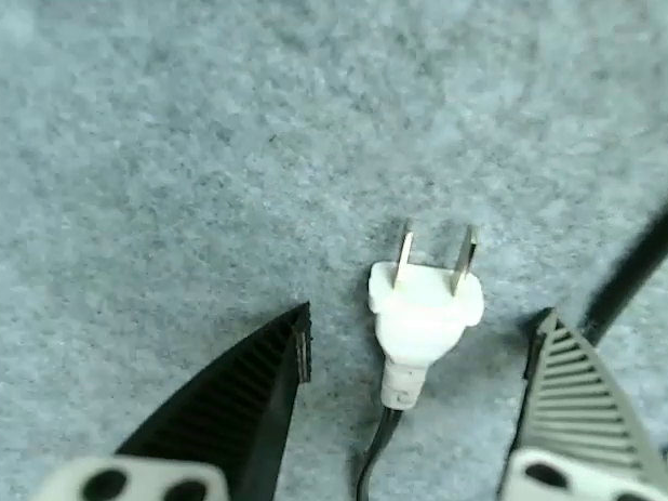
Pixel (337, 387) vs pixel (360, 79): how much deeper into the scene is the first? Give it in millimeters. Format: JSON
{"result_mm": 49}
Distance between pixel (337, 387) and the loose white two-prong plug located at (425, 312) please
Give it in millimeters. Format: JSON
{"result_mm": 41}
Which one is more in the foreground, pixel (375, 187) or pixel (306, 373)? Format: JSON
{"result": "pixel (375, 187)"}
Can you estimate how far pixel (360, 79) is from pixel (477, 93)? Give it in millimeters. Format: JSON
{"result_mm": 20}
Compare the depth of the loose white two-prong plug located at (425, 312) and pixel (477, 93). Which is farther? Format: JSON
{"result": "loose white two-prong plug located at (425, 312)"}
